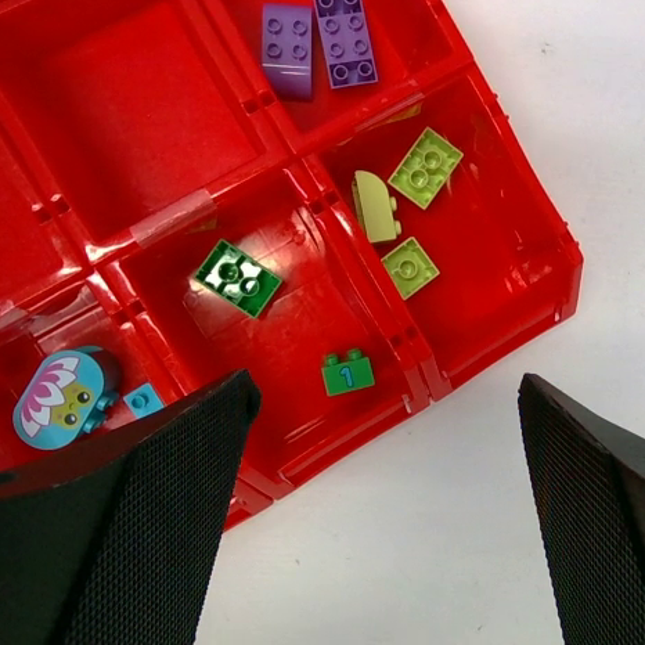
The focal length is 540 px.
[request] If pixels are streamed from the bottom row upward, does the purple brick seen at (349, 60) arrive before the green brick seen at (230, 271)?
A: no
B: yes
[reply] A
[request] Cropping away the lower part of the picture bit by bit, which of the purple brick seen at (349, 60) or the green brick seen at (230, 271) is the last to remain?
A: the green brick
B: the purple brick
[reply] B
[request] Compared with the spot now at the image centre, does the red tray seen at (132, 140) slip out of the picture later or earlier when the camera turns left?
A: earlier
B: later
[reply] B
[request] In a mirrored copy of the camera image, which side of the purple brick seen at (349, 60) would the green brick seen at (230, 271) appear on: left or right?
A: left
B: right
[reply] B
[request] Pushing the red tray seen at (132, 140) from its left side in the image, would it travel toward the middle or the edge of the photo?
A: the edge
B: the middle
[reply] B
